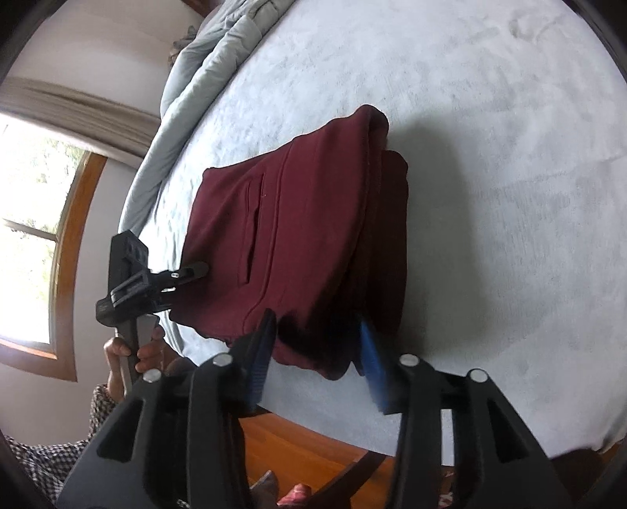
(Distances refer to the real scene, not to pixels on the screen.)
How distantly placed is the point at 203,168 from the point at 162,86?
58.90 inches

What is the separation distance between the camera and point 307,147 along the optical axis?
6.81 inches

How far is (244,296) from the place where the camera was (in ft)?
0.63

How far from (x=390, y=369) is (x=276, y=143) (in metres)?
0.35

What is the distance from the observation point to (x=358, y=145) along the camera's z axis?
142 millimetres

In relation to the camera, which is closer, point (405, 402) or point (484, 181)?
point (405, 402)

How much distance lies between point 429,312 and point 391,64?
0.29 metres

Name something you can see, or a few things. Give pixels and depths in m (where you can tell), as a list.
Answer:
- grey duvet (203, 74): 0.597 m
- pants (306, 234)

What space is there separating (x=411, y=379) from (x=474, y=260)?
11.0 centimetres

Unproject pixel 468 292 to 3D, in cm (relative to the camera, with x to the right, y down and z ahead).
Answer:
(10.2, 2.3, 13.6)

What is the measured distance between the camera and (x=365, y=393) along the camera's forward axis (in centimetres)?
17.2

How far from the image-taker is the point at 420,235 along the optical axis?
166mm

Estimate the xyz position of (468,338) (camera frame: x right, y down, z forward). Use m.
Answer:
(0.102, 0.053, 0.130)

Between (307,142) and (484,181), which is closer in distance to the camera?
(484,181)

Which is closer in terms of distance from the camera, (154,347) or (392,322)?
(392,322)

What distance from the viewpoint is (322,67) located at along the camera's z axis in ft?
1.06

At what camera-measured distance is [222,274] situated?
21.9 centimetres

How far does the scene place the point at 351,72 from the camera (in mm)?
266
